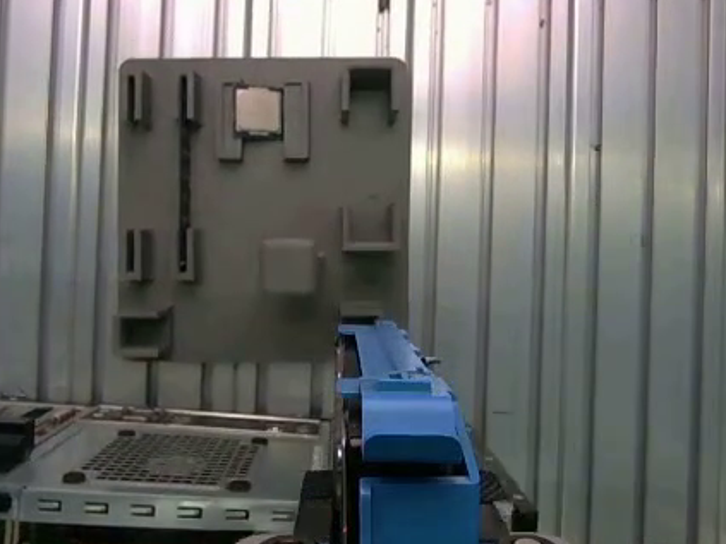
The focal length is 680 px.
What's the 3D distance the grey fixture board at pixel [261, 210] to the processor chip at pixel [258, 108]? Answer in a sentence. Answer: In the real scene, the grey fixture board and the processor chip are separated by 0.072 m, point to point.
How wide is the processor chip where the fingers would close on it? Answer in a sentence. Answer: To fit around the processor chip, the fingers should spread 0.032 m.
